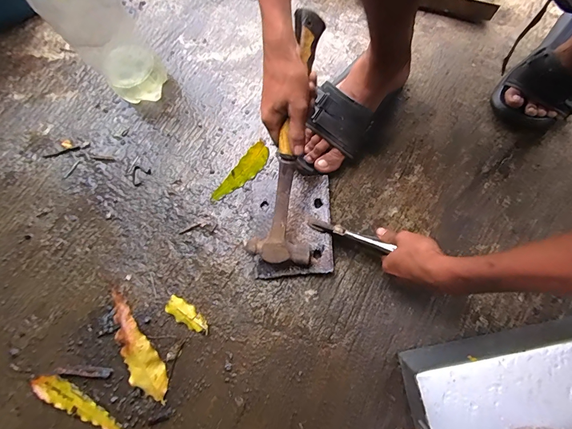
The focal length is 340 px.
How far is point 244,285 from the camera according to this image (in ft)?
1.72

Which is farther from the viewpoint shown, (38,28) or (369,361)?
(38,28)

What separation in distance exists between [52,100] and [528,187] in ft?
2.71

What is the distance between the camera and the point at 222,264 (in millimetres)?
539

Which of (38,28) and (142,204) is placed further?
(38,28)

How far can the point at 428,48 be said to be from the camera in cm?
61.4

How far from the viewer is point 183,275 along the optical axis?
0.54 meters

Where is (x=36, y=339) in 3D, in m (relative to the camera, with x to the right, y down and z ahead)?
(-0.380, 0.192, 0.543)

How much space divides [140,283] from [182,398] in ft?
0.60

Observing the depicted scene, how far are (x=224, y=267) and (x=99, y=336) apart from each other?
21.2 centimetres

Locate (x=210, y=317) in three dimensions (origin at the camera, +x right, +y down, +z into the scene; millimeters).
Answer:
(-113, 158, 521)

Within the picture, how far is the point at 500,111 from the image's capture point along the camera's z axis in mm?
555

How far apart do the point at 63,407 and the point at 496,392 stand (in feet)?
1.91

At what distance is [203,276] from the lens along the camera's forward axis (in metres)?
0.54

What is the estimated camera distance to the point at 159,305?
1.747 ft

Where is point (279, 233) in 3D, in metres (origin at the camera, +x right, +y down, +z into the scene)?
(-0.009, 0.028, 0.484)

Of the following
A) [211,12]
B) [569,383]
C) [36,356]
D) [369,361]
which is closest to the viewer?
[569,383]

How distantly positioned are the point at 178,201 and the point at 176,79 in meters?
0.23

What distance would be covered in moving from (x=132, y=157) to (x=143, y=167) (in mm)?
27

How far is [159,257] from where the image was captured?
55.3 centimetres

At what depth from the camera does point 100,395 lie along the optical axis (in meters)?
0.51

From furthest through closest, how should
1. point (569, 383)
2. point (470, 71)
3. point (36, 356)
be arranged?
point (470, 71) → point (36, 356) → point (569, 383)

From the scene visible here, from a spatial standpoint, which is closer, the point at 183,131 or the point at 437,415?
the point at 437,415
